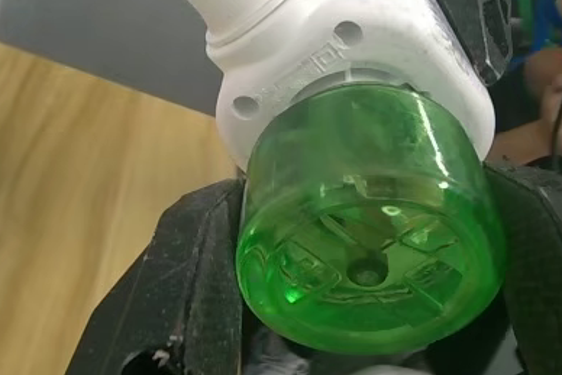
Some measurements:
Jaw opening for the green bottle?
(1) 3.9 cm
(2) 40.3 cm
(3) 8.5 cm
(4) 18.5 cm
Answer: (1)
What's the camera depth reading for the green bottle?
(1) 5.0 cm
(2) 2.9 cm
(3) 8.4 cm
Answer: (3)
